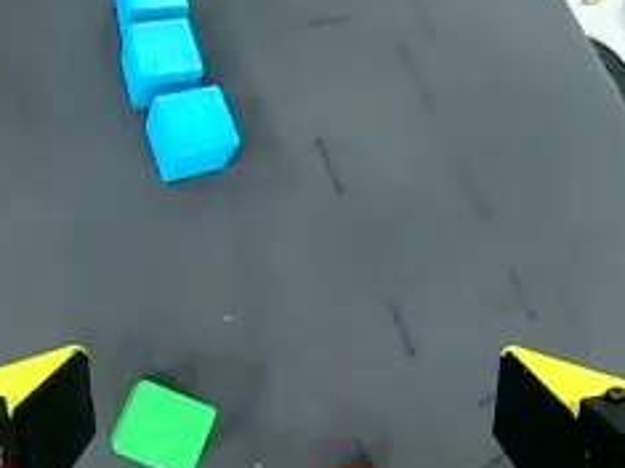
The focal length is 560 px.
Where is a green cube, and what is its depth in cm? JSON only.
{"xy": [166, 429], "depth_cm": 17.9}
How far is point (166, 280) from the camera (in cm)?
23.2
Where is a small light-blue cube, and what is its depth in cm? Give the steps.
Position in the image: (195, 136)
Endpoints: (149, 143), (232, 122)
Apparent size = √((232 − 149)² + (143 − 122)²) = 86 px
Actual size ≈ 3.7 cm
Depth = focal length × actual size ÷ apparent size = 560 × 3.7 ÷ 86 = 24.1 cm
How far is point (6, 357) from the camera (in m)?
0.192
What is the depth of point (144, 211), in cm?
24.1
